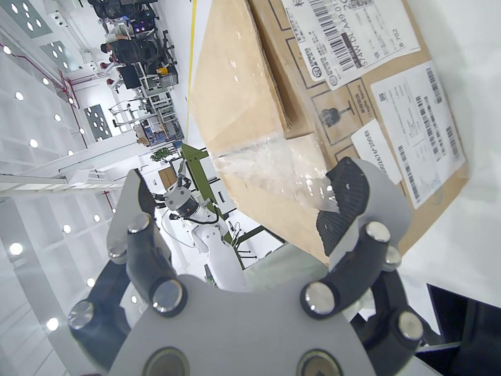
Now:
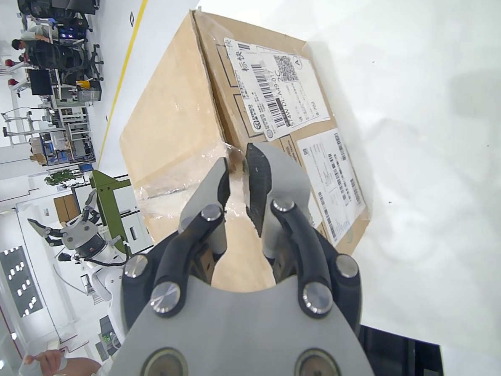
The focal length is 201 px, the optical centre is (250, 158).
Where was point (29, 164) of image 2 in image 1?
[137, 146]
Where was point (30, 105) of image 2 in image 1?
[128, 98]
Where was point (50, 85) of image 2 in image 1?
[138, 78]
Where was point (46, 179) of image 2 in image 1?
[151, 157]
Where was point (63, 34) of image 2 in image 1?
[137, 29]
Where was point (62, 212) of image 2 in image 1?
[165, 181]
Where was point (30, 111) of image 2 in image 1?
[128, 103]
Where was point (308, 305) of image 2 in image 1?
on the gripper
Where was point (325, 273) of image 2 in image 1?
on the gripper
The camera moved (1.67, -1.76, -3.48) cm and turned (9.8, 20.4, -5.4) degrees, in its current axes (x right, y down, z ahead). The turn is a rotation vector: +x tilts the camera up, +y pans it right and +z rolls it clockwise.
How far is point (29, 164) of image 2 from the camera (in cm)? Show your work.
In image 1: (137, 146)
Lens distortion: too large to triangulate
Depth by eye: about 440.2 cm
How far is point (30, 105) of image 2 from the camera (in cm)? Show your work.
In image 1: (128, 98)
Lens distortion: too large to triangulate
Depth by eye: about 431.7 cm
